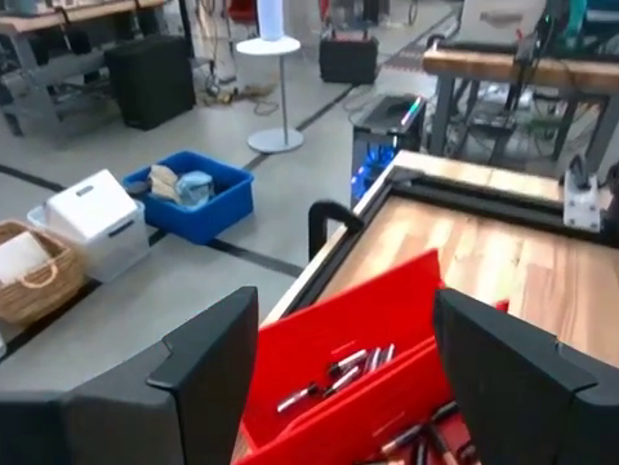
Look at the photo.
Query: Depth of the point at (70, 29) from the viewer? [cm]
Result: 290.2
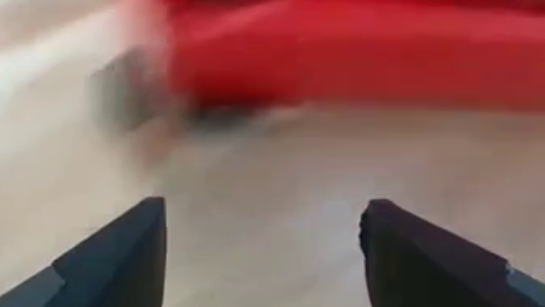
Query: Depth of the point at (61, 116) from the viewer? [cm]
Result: 21.9
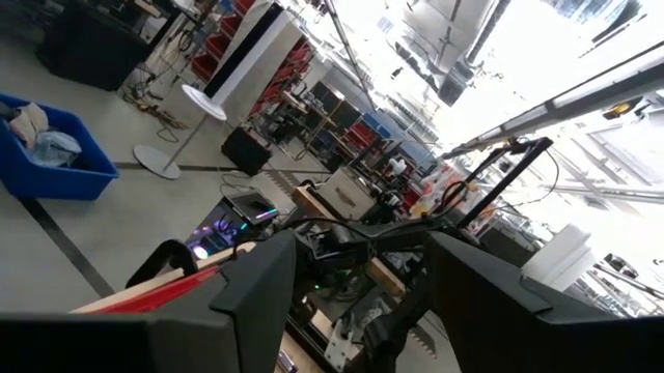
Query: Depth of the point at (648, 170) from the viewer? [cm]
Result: 325.7
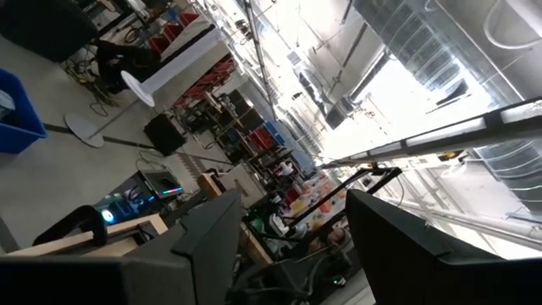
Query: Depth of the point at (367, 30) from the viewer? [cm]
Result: 316.0
